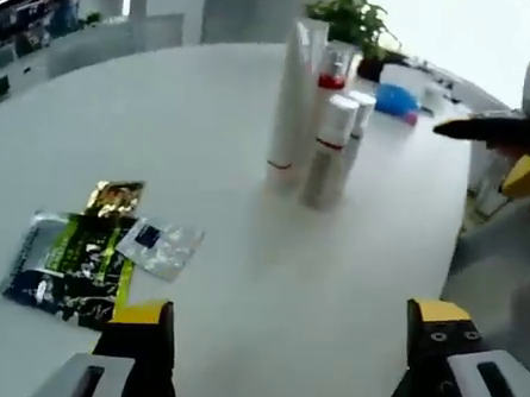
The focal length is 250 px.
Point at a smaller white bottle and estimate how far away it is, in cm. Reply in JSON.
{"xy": [324, 180], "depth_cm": 25.2}
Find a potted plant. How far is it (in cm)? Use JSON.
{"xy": [356, 21], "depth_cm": 75.3}
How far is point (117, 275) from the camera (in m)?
0.174
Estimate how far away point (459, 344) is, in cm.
6.1
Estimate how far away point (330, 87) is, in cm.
24.3
